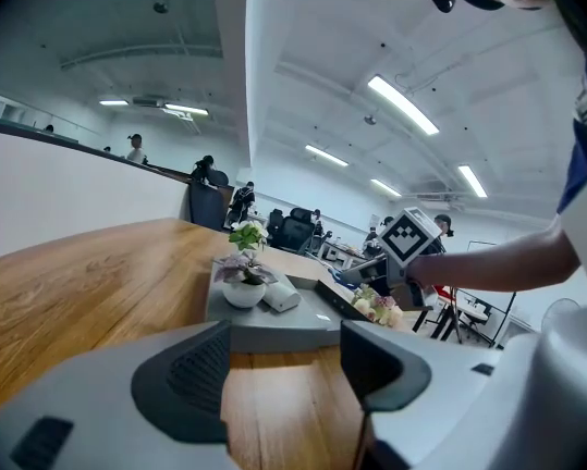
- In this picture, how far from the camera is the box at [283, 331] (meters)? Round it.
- 0.2 m
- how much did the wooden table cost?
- i can't tell what the table cost from a photo.
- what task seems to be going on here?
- someone seems to be using hand-held grippers to handle or arrange things on a wooden table.
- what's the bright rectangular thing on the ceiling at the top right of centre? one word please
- light
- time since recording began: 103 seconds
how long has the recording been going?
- it's been going for 103 seconds.
